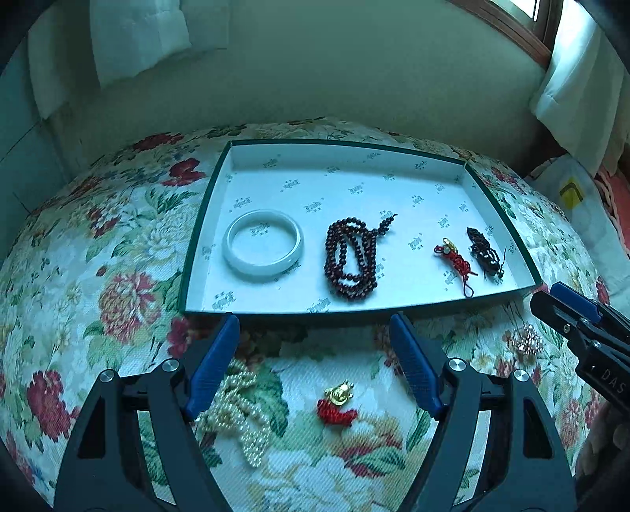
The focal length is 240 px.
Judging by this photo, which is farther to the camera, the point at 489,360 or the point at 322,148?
the point at 322,148

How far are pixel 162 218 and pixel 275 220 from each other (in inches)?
4.91

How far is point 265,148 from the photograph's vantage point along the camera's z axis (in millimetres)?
266

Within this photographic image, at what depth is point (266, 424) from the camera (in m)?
0.121

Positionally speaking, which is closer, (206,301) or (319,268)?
(206,301)

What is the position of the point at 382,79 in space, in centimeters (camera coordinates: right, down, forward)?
(14.1, -36.3, 39.4)

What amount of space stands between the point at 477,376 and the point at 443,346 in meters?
0.122

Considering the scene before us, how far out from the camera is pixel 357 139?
35.3cm

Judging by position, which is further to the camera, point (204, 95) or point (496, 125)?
point (496, 125)

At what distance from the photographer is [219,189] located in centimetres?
22.7

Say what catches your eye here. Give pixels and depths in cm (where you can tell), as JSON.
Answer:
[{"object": "pearl strand", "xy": [240, 413]}, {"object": "floral cloth", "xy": [117, 252], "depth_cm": 18.8}, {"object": "black cord bracelet", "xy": [484, 254]}, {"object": "white bangle", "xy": [262, 245]}, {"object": "green-rimmed tray", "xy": [354, 312], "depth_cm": 14.3}]

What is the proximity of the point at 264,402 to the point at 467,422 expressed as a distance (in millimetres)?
128

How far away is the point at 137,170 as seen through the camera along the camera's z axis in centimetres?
29.9

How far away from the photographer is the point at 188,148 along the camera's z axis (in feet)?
1.116

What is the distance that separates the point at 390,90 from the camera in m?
0.415

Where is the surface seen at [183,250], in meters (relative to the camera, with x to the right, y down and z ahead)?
(-0.120, -0.004, 0.198)

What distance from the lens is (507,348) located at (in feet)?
0.539

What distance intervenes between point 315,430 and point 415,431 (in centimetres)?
7.1
